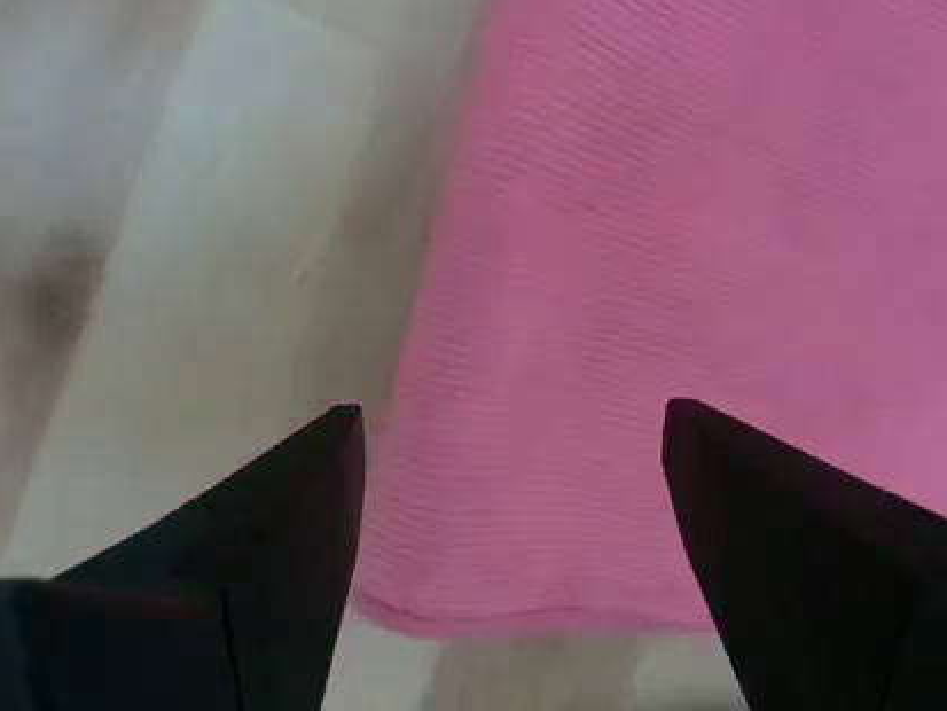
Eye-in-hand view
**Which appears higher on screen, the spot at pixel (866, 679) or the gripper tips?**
the gripper tips

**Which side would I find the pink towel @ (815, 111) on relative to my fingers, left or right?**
right

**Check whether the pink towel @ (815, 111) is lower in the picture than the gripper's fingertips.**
no

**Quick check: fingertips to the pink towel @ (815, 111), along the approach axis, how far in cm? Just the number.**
6.1

